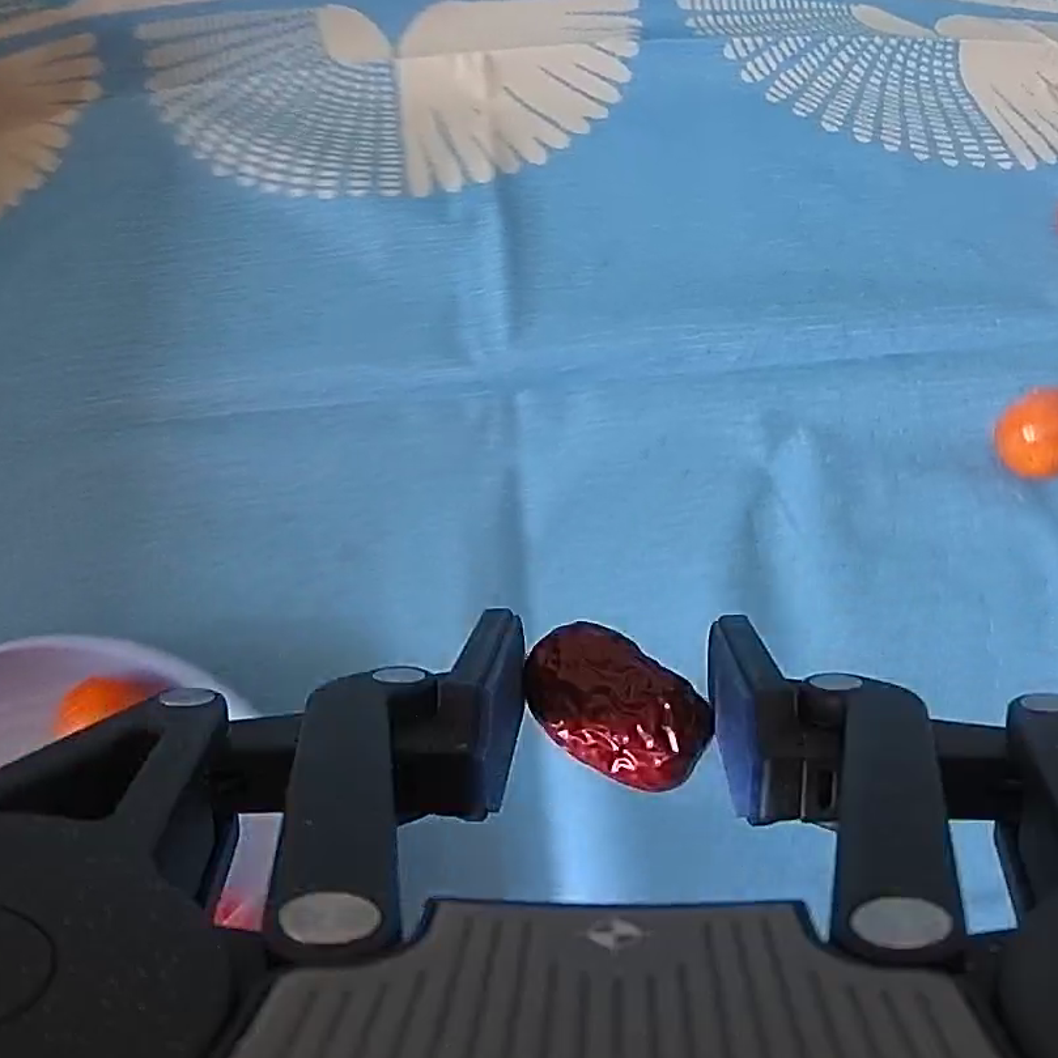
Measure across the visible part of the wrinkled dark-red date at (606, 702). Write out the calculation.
Actual size ~ 2.9 cm
Edge pixels: (532, 650), (696, 765)
Apparent size = sqrt((696 - 532)**2 + (765 - 650)**2) = 200 px
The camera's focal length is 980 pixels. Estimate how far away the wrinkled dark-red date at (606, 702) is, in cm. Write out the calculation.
Depth = focal length * actual size / apparent size = 980 * 2.9 / 200 = 14.2 cm
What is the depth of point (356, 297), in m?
0.402
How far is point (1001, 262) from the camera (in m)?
0.428
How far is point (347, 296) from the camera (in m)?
0.402
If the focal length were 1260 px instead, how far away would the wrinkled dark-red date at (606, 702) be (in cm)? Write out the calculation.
Depth = focal length * actual size / apparent size = 1260 * 2.9 / 200 = 18.3 cm
